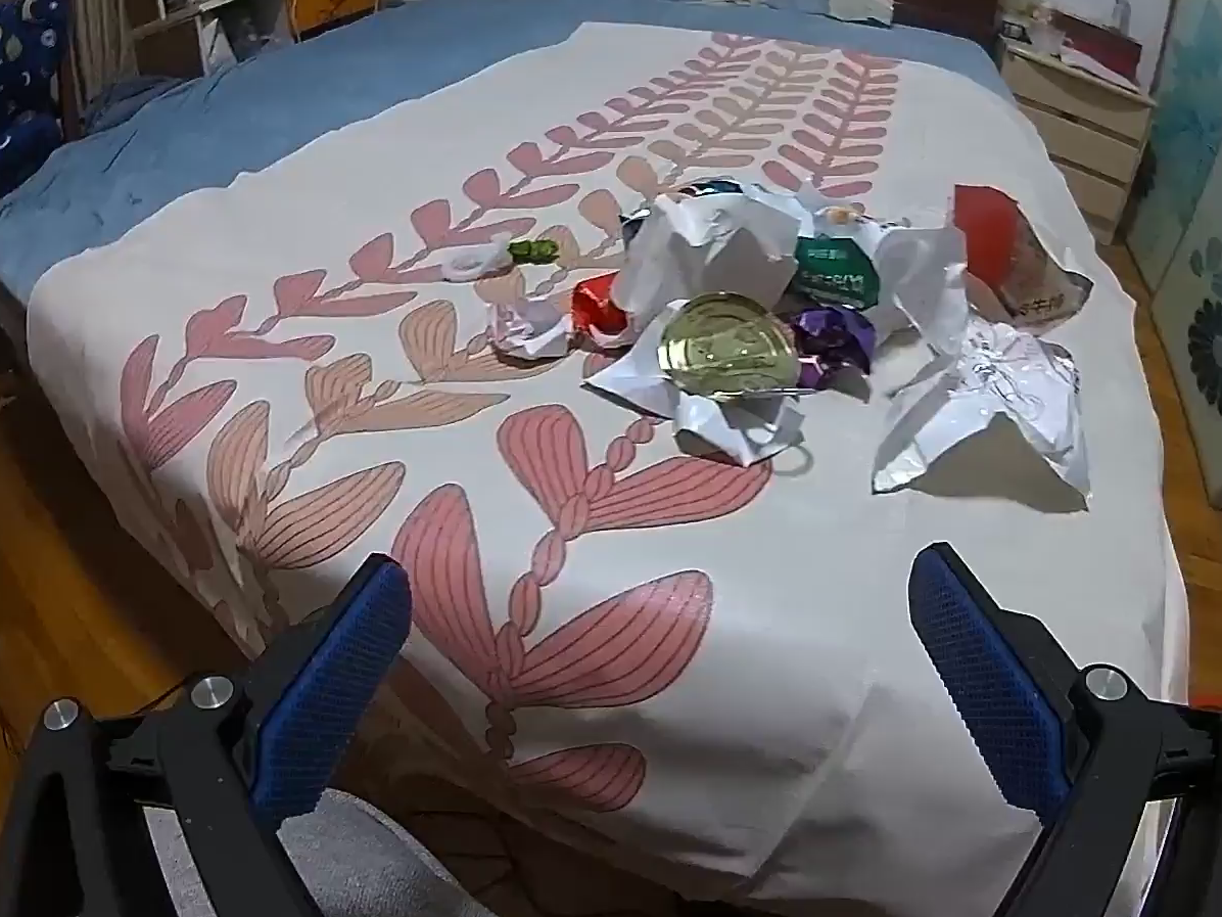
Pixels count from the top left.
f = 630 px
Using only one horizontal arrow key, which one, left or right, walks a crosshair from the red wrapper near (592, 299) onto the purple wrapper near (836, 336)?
right
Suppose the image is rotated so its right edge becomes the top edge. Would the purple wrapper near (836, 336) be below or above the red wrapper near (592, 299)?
above
